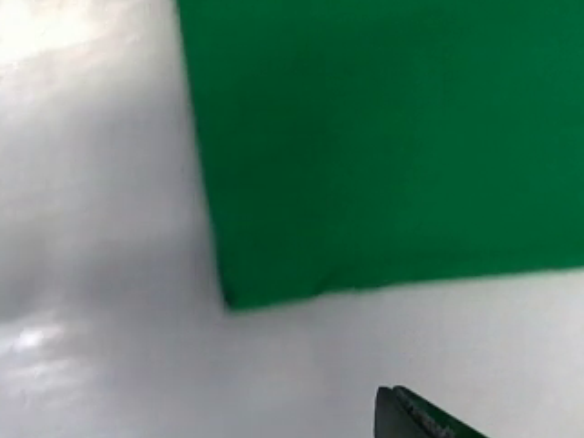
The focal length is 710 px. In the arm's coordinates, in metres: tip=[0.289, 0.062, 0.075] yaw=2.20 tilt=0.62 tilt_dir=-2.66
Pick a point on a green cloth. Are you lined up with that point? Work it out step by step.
Green cloth: pixel (461, 73)
Going straight down, the gripper lands at: (164, 309)
Offset right in the image ≈ 0.086 m
Offset up in the image ≈ 0.070 m
Image right, in the arm's axes = (cos(yaw), sin(yaw)) = (cos(2.20), sin(2.20)) = (-0.589, 0.808)
Image up, in the arm's axes = (-sin(yaw), cos(yaw)) = (-0.808, -0.589)
Move = offset right × image right + offset up × image up = 0.086 × (-0.589, 0.808) + 0.070 × (-0.808, -0.589) = (-0.107, 0.028) m
Goal = tip + move = (0.289, 0.062) + (-0.107, 0.028) = (0.182, 0.090) m
Distance to move = √((-0.107)² + 0.028²) = 0.111 m
Lined up (within 0.02 m)? 0.111 ≥ 0.02, so no
